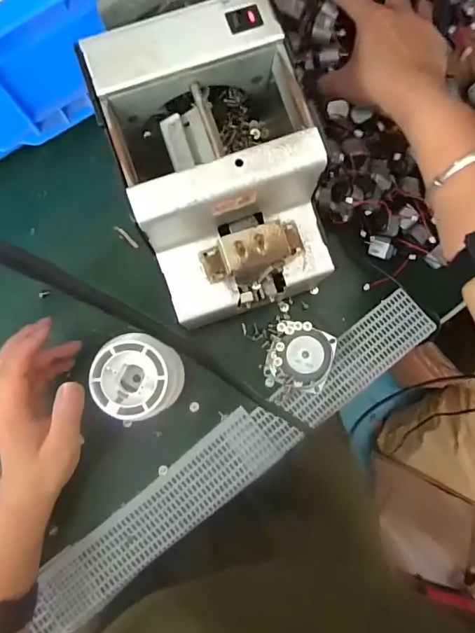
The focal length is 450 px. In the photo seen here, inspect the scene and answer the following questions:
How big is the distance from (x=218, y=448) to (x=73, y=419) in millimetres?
132

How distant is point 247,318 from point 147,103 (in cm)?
19.1

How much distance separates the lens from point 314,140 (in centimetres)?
26.8

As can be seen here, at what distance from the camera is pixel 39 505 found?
0.32m

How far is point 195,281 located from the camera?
1.070 feet

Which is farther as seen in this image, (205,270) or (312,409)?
(312,409)

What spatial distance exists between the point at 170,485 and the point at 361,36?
1.286 ft

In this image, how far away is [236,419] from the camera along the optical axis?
0.39 meters

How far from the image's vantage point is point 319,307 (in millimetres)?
405

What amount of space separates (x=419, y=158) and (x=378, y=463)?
0.83 m

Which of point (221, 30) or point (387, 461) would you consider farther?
point (387, 461)

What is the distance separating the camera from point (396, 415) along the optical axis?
1.02 metres

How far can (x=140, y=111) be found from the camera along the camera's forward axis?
0.973ft

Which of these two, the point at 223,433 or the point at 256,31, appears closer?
the point at 256,31

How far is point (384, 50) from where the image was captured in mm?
330

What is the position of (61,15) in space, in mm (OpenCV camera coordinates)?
(-118, -201, 300)

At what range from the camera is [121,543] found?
1.220 feet

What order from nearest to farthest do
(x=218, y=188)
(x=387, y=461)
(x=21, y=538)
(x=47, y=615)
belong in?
(x=218, y=188) < (x=21, y=538) < (x=47, y=615) < (x=387, y=461)

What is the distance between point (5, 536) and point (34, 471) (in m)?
0.06

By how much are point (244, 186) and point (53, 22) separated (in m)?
0.18

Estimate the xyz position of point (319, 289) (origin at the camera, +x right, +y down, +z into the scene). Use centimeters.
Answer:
(7.4, -2.4, 40.7)

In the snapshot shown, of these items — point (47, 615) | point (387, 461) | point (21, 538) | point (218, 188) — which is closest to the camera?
point (218, 188)

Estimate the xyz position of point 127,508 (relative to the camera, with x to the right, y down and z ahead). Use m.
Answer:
(-0.092, 0.162, 0.378)
